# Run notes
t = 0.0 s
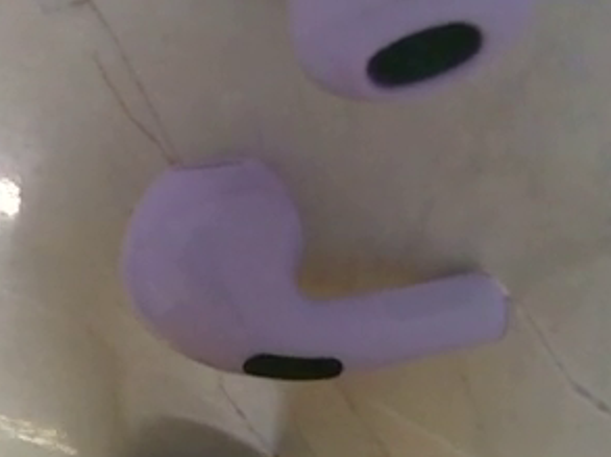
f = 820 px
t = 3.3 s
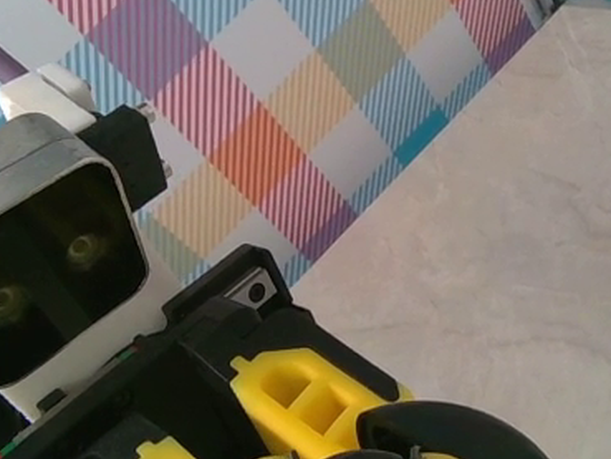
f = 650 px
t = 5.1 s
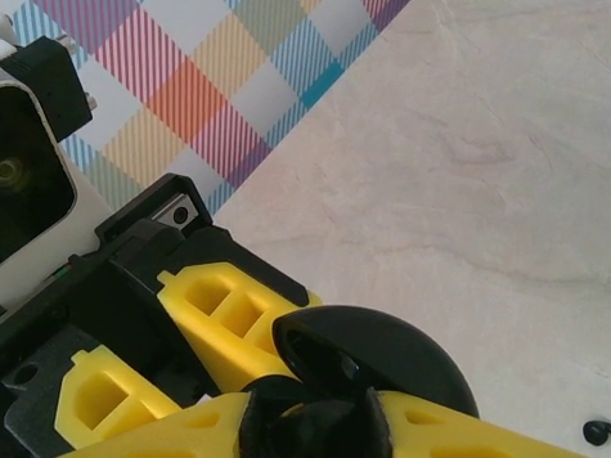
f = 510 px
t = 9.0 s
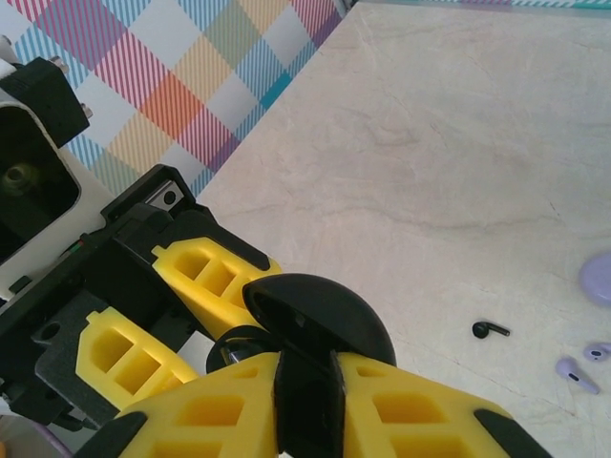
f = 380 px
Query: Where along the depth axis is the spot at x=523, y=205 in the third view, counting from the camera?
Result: 47.6 centimetres
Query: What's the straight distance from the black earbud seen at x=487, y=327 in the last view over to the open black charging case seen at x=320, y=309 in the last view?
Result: 34.2 centimetres
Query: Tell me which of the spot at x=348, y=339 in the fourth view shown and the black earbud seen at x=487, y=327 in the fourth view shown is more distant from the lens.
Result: The black earbud seen at x=487, y=327 in the fourth view shown
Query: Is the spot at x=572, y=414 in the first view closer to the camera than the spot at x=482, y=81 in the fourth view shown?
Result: Yes
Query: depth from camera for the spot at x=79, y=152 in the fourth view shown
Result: 61.3 centimetres
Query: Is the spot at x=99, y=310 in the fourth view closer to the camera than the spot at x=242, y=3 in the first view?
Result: No
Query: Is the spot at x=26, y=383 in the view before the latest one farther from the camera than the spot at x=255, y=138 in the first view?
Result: Yes
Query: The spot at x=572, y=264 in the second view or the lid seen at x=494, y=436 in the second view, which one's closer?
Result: The lid seen at x=494, y=436 in the second view
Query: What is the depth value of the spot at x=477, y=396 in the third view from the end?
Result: 51.6 centimetres
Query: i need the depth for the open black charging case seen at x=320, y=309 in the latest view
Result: 9.1 centimetres
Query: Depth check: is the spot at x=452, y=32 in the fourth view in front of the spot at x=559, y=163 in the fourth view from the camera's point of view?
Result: No
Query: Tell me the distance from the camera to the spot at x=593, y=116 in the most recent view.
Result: 41.5 centimetres
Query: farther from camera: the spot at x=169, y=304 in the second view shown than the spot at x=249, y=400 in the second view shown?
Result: Yes
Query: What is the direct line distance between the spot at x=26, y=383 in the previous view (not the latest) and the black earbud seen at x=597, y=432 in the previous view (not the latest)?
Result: 36.8 centimetres
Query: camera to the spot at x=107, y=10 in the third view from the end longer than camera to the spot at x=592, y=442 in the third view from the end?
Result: Yes
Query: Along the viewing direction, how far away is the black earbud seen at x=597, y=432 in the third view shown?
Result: 34.8 centimetres
